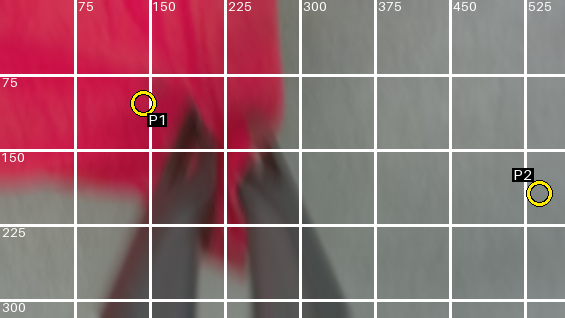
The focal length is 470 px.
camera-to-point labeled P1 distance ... 12.2 cm
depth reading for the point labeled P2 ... 14.9 cm
